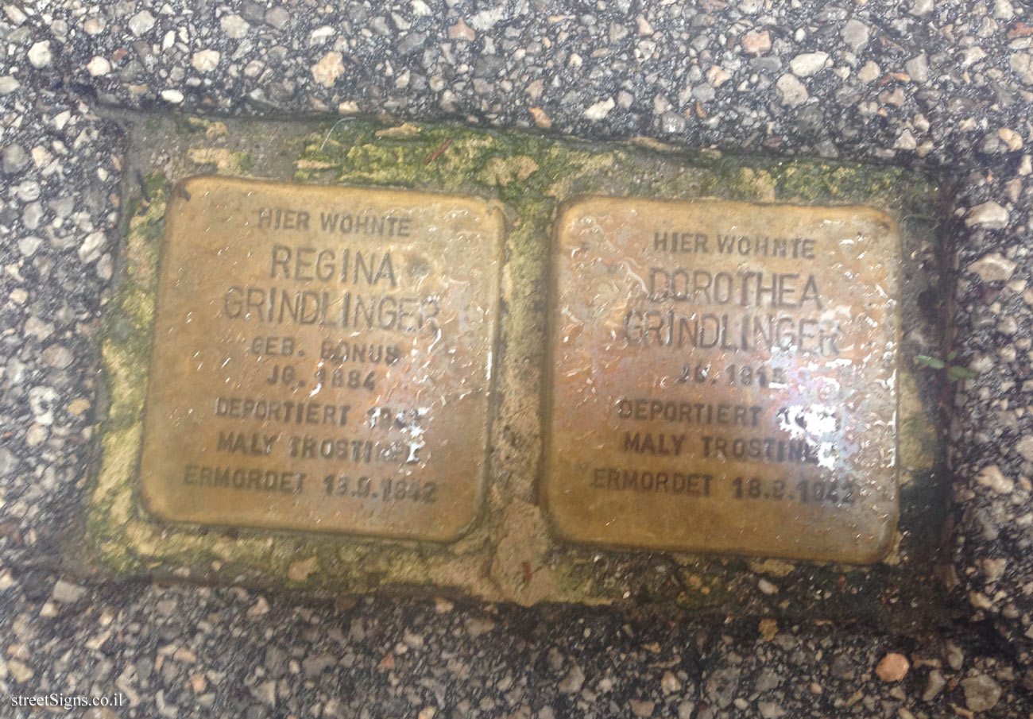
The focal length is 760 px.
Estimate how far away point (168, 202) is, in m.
0.223
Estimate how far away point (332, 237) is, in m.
0.219
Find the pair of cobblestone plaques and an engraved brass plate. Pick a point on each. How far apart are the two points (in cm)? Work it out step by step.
Pair of cobblestone plaques: pixel (496, 369), depth ≈ 21.9 cm
Engraved brass plate: pixel (724, 377), depth ≈ 21.1 cm
Difference in the image plane ≈ 6.3 cm
Depth difference = 21.9 - 21.1 = 0.8 cm
Straight-line distance = √(difference in the image plane² + depth difference²) = √(6.3² + 0.8²) = 6.4 cm
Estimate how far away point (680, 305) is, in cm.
21.4
